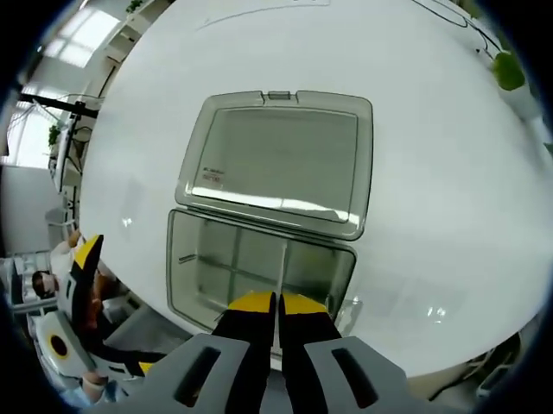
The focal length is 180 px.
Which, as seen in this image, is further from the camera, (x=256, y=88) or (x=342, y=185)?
(x=256, y=88)

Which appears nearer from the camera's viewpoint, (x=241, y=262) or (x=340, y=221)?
(x=340, y=221)

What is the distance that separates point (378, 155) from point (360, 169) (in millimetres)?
44

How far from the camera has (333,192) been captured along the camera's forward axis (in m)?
0.131

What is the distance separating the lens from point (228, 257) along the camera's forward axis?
182mm

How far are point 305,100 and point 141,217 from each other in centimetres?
27.1

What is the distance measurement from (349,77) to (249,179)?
0.513 feet

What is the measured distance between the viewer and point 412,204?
13.6cm

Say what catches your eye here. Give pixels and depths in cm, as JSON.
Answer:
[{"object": "divider", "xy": [282, 263], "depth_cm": 16.5}, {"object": "box", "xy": [208, 260], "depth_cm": 18.9}]

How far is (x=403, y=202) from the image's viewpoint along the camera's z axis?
139 millimetres

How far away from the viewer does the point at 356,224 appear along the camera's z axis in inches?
4.60

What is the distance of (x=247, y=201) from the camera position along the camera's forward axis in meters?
0.146

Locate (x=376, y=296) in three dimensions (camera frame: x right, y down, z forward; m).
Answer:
(0.096, 0.083, 0.145)

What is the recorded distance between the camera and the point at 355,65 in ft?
0.472

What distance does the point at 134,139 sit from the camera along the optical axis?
23.7 cm

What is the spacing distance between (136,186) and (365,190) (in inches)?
12.27

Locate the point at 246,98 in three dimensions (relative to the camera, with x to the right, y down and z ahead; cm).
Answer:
(-2.8, -10.5, 14.6)

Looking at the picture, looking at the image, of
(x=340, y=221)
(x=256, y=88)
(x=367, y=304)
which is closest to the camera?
(x=340, y=221)
